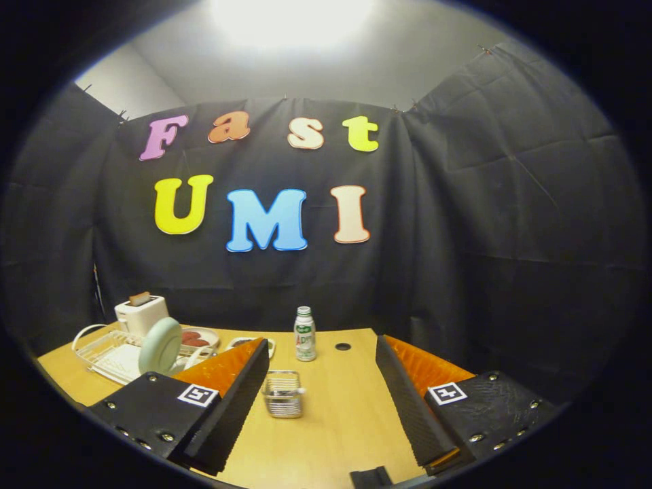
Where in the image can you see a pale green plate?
[160, 346]

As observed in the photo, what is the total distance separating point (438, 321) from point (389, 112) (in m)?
1.343

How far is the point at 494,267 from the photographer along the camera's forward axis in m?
0.565

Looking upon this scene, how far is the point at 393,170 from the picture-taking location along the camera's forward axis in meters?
1.064

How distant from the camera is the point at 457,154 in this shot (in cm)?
75.0

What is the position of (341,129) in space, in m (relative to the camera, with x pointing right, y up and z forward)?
(0.081, 0.713, 1.047)

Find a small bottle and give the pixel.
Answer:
[305, 333]

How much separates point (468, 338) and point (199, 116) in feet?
5.826

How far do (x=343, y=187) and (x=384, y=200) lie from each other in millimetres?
205

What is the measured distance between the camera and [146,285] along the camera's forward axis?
79.2cm

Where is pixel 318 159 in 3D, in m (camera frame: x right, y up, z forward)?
(-0.035, 0.473, 1.011)

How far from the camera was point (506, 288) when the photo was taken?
1.618 ft

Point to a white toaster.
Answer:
(140, 314)

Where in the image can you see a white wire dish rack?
(109, 357)

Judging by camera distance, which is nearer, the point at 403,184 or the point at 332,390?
the point at 332,390

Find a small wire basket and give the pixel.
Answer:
(283, 393)

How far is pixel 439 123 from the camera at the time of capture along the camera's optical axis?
0.827 meters

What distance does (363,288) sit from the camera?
1.001m

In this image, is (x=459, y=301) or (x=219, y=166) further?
(x=219, y=166)

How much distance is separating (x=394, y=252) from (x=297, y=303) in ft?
1.734

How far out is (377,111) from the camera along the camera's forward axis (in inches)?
43.13

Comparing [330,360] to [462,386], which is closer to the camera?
[462,386]
